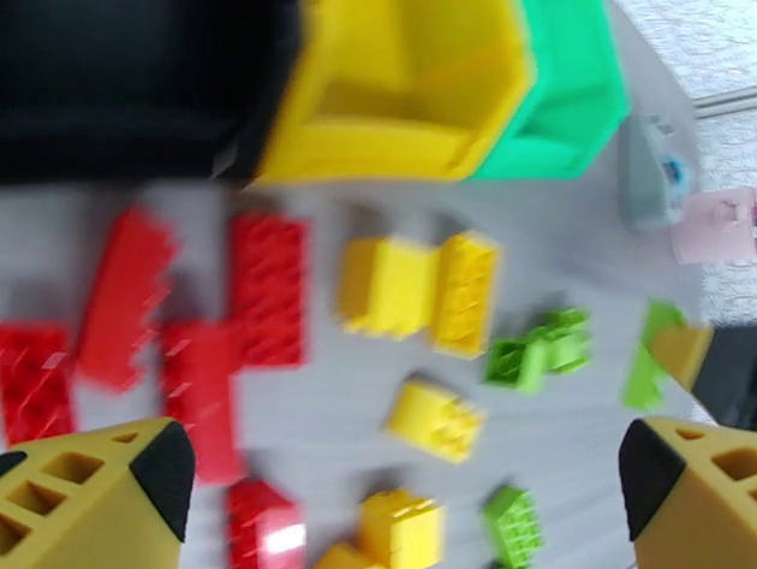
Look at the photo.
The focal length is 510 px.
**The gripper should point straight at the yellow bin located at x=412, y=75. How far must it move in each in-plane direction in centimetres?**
1.1 cm right and 2.8 cm up

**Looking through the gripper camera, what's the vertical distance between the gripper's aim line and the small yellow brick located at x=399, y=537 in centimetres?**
15.7 cm down

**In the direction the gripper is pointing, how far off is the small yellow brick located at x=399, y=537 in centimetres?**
6.0 cm

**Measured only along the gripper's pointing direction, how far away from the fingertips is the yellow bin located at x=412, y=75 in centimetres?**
22.7 cm

